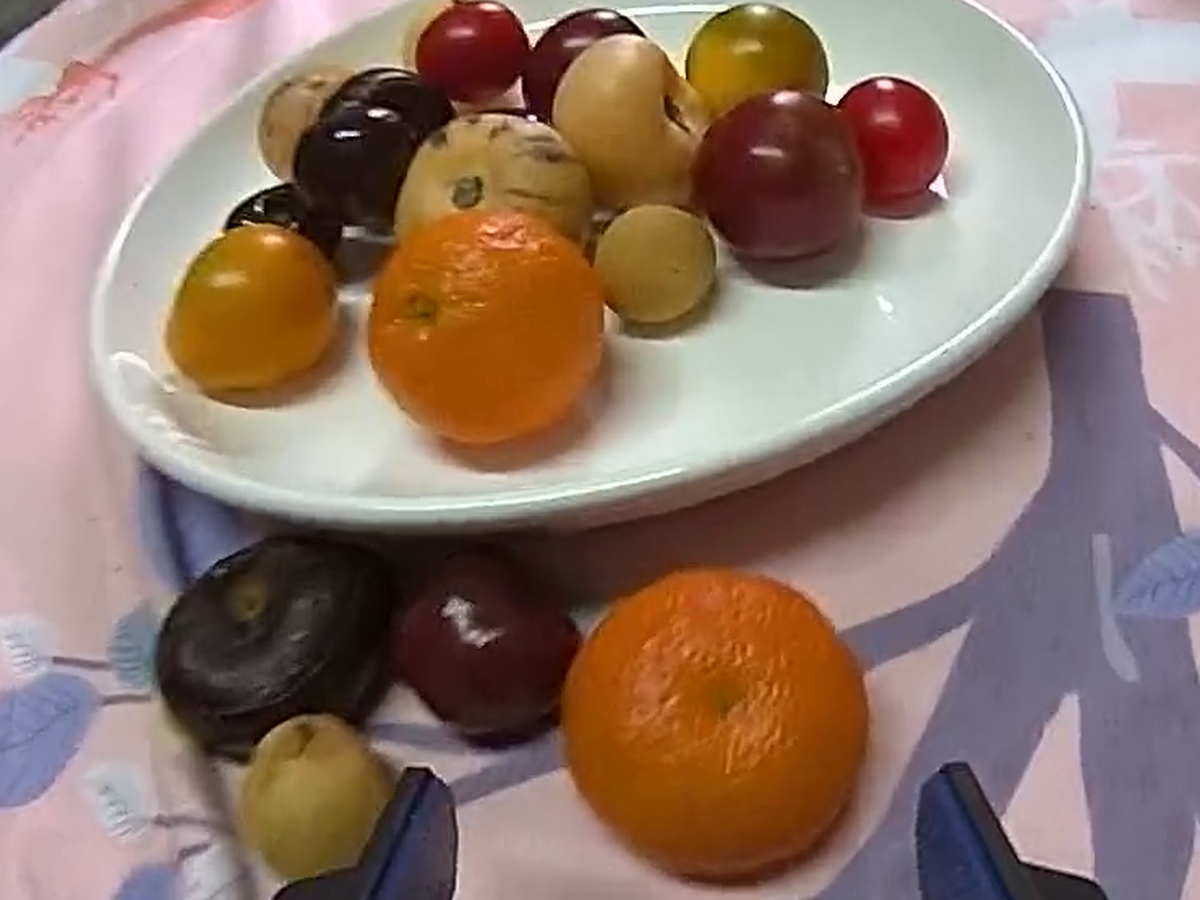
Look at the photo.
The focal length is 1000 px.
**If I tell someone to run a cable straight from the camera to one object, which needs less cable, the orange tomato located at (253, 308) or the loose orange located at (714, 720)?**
The loose orange.

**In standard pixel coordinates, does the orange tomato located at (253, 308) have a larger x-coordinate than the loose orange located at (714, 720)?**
No.

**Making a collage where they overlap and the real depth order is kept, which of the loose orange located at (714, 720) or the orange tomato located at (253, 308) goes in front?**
The loose orange.

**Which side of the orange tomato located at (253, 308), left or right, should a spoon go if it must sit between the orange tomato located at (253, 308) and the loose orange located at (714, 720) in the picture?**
Right.

